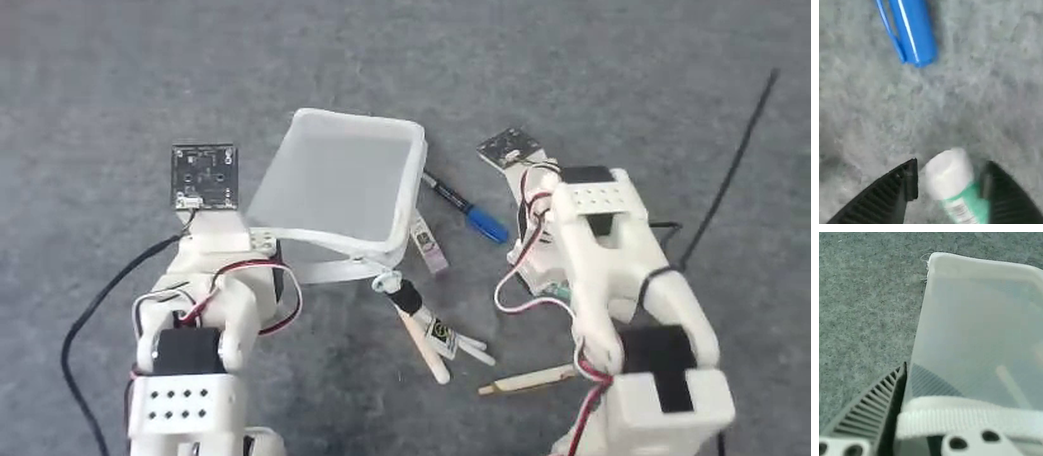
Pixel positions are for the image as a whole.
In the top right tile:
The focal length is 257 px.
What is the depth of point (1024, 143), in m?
0.121
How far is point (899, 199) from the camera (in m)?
0.105
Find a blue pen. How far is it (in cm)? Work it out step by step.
Location: (910, 27)
Edges: (887, 31), (929, 20)
Size in pixels = √((929 - 887)² + (31 - 20)²) = 43 px
Real size ≈ 1.6 cm
Distance from the camera = focal length × real size / size in pixels = 257 × 1.6 / 43 = 9.6 cm
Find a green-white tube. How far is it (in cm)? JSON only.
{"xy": [952, 192], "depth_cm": 11.2}
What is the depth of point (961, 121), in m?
0.117
